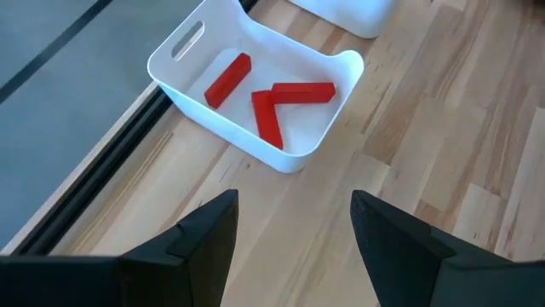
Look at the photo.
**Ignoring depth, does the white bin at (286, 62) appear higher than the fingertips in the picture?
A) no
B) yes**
B) yes

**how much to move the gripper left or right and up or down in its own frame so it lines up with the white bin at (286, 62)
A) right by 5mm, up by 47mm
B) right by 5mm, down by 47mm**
A) right by 5mm, up by 47mm

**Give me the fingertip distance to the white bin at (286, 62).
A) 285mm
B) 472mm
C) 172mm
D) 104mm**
A) 285mm

